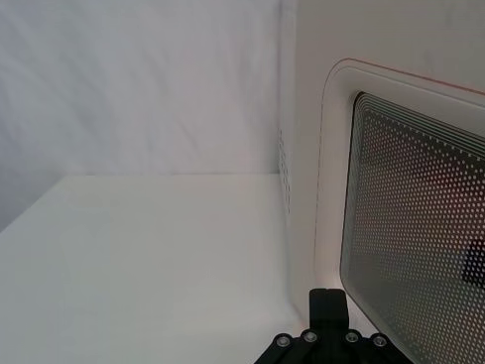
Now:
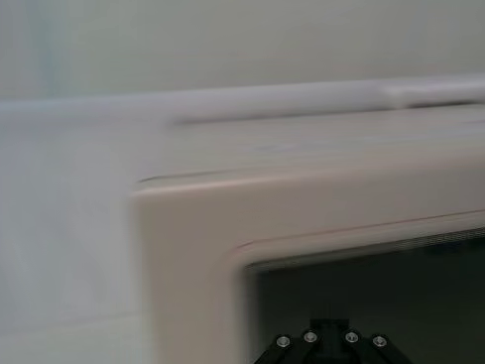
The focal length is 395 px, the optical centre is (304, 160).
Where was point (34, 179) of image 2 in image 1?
[144, 27]
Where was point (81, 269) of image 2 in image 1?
[179, 123]
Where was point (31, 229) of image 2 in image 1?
[138, 78]
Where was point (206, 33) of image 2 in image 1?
out of view
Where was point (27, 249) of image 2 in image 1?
[133, 97]
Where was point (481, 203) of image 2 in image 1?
out of view
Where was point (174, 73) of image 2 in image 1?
out of view
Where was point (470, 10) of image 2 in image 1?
out of view
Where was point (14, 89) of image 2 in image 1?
out of view
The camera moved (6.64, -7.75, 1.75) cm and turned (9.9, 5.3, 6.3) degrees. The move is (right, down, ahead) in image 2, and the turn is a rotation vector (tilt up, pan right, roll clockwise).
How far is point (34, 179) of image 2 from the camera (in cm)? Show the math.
In image 1: (144, 27)
Lens distortion: small
With the camera's turn undone = (144, 27) rotated by (-9.9, -5.3, -6.3) degrees = (97, 115)
Disparity in y = 115 - 179 = -64 px
Pixels from centre = 115 - 160 = -45 px
Depth = (focal length · move down - pixels from centre · move ahead) / disparity = (395 · (-7.75) - (-45) · 1.75) / (-64) = (-3061.25 - (-78.75)) / (-64) = -2982.5 / (-64) = 46.6 cm
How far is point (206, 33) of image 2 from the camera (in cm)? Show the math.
In image 1: out of view, so can't triangulate
Depth ≈ 55.1 cm
